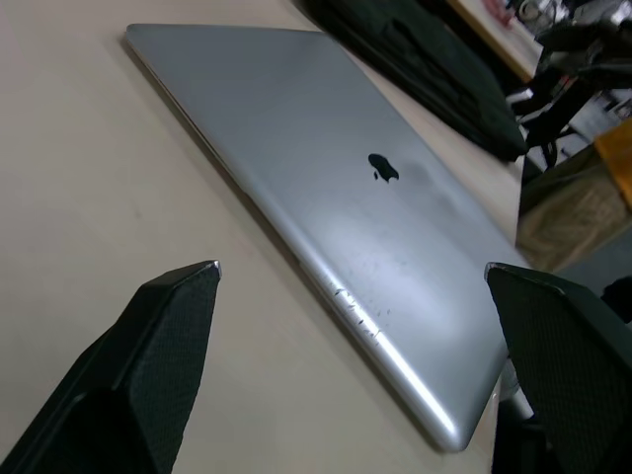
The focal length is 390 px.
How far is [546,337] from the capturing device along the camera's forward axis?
0.247 ft

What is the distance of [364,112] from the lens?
13.45 inches

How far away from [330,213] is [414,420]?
121 mm

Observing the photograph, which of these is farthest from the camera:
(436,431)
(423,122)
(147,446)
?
(423,122)

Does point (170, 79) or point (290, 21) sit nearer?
point (170, 79)

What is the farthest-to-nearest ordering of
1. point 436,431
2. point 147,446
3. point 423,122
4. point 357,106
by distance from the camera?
point 423,122 > point 357,106 > point 436,431 > point 147,446

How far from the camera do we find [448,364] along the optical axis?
0.681 feet

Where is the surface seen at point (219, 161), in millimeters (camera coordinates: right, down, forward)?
(-54, -41, 221)

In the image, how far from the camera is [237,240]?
19.5 centimetres

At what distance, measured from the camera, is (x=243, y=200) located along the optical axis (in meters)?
0.21

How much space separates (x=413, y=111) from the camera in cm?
47.4

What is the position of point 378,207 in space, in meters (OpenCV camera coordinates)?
(0.044, -0.018, 0.268)

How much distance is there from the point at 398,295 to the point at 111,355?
7.15 inches

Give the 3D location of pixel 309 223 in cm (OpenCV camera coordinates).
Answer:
(-0.3, -0.6, 22.4)

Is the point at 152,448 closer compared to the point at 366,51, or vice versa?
the point at 152,448

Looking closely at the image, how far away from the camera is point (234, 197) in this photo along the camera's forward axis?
8.36 inches

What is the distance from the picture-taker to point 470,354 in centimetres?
22.2

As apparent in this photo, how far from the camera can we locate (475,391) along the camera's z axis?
20.8 centimetres

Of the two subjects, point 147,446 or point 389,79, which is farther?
point 389,79

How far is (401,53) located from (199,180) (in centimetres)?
36.5

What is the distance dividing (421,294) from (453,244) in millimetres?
74

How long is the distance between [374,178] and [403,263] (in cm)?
7.5

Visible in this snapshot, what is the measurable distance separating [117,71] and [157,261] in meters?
0.13
